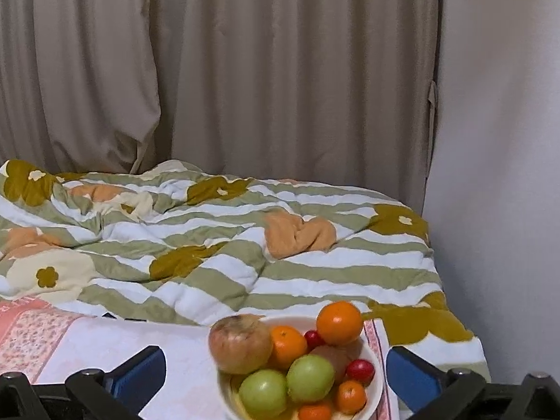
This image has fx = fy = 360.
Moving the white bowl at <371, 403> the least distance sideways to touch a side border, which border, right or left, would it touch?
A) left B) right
B)
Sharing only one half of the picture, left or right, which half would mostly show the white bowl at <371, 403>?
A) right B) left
A)
